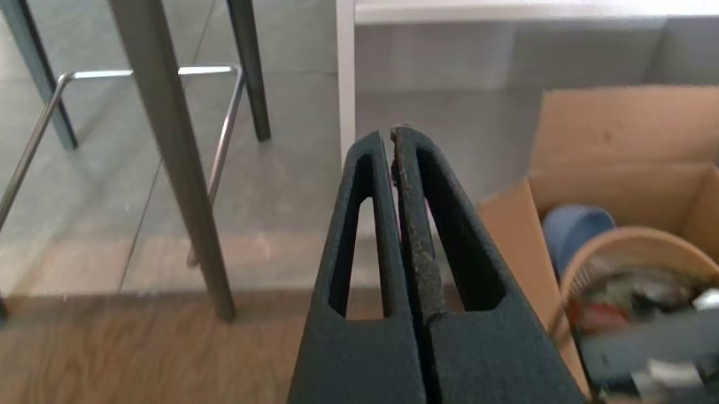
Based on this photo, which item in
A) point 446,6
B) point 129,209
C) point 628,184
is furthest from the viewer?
point 129,209

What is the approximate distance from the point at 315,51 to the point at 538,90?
562mm

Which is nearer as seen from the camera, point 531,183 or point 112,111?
point 531,183

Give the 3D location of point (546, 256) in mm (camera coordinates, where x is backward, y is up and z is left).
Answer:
(-656, -61, -213)

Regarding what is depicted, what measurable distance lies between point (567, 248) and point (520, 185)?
0.321 ft

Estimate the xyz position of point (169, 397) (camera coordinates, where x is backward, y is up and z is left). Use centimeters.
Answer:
(-78.6, -26.3, 25.5)

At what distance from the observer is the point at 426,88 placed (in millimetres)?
1064

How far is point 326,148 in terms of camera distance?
112.4 cm

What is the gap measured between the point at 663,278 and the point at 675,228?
14.5 cm

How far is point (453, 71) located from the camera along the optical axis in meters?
1.037

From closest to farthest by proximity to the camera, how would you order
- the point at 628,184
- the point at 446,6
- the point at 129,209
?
the point at 446,6
the point at 628,184
the point at 129,209

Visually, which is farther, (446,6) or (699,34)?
(699,34)

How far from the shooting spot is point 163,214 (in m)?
1.011

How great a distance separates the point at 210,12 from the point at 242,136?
1.830ft

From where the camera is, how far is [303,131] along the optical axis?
1.161 m

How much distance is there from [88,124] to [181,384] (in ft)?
2.167

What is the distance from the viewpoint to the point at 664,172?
75.5 centimetres

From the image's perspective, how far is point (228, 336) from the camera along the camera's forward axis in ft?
2.781

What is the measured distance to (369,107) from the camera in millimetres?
1035

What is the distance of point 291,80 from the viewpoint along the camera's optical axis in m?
1.287

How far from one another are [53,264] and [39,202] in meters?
0.164

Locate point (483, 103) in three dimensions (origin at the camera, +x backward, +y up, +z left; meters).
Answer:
(-1.032, 0.179, -0.227)
